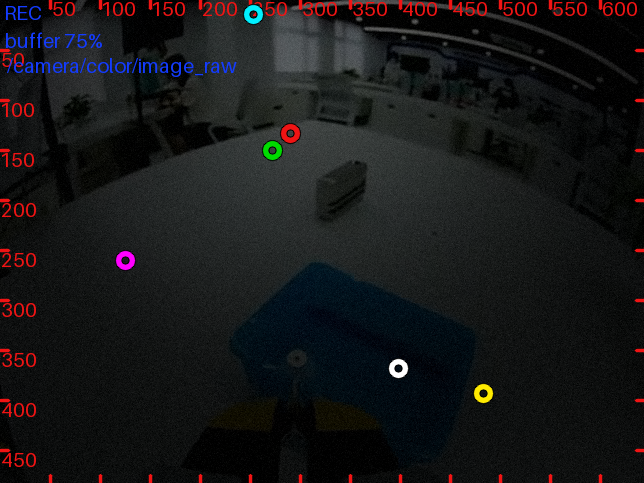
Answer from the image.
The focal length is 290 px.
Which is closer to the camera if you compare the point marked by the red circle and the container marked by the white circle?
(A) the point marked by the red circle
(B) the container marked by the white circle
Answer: (B)
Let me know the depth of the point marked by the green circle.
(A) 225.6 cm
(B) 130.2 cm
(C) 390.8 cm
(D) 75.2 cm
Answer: (D)
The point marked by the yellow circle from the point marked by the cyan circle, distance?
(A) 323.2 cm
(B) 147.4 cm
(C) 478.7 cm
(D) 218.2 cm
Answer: (C)
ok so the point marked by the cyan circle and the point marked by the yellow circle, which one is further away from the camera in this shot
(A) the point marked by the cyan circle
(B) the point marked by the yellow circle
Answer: (A)
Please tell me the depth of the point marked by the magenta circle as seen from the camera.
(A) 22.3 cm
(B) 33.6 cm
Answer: (B)
